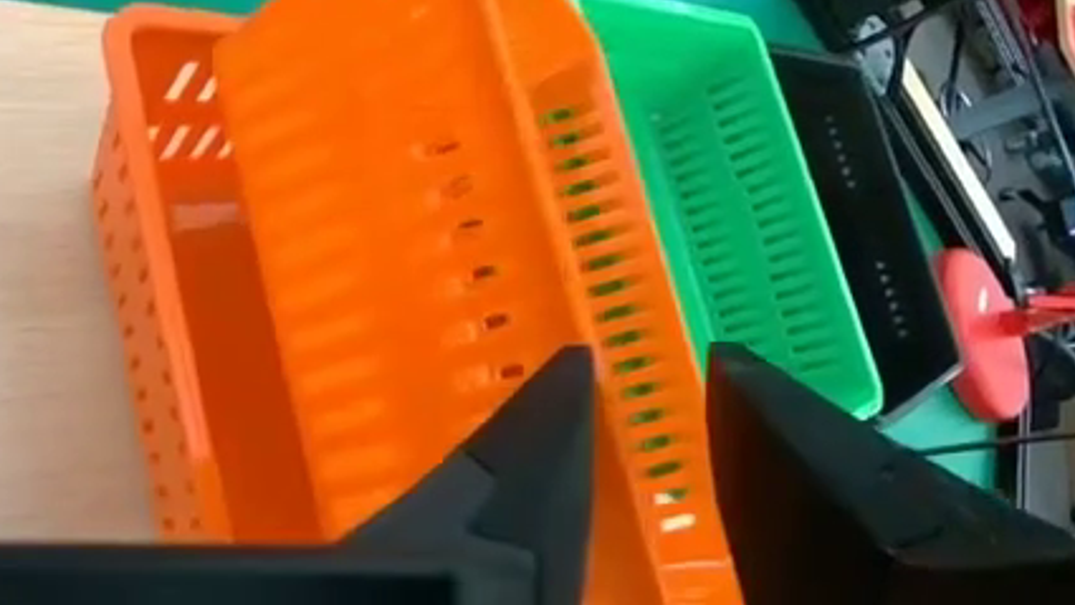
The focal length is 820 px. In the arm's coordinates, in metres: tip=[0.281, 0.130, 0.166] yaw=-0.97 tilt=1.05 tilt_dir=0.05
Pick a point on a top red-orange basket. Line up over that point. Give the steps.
Top red-orange basket: pixel (380, 178)
Going straight down, the gripper lands at: (255, 491)
Offset right in the image ≈ -0.023 m (measured in the arm's xy plane; from this camera angle, the point appears right of the landing spot)
Offset up in the image ≈ 0.037 m
Image right, in the arm's axes = (cos(yaw), sin(yaw)) = (cos(-0.97), sin(-0.97)) = (0.565, -0.825)
Image up, in the arm's axes = (-sin(yaw), cos(yaw)) = (0.825, 0.565)
Move = offset right · image right + offset up · image up = -0.023 · (0.565, -0.825) + 0.037 · (0.825, 0.565) = (0.018, 0.040) m
Target = tip + move = (0.281, 0.130) + (0.018, 0.040) = (0.299, 0.170) m
Distance to move = √(0.018² + 0.040²) = 0.044 m
Already lined up (within 0.02 m)? 0.044 ≥ 0.02, so no
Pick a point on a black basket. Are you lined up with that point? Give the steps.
Black basket: pixel (886, 259)
Going straight down, the gripper lands at: (255, 491)
Offset right in the image ≈ 0.305 m
Offset up in the image ≈ 0.153 m
Image right, in the arm's axes = (cos(yaw), sin(yaw)) = (cos(-0.97), sin(-0.97)) = (0.565, -0.825)
Image up, in the arm's axes = (-sin(yaw), cos(yaw)) = (0.825, 0.565)
Move = offset right · image right + offset up · image up = 0.305 · (0.565, -0.825) + 0.153 · (0.825, 0.565) = (0.299, -0.165) m
Target = tip + move = (0.281, 0.130) + (0.299, -0.165) = (0.580, -0.035) m
Distance to move = √(0.299² + (-0.165)²) = 0.342 m
Lined up (within 0.02 m)? 0.342 ≥ 0.02, so no
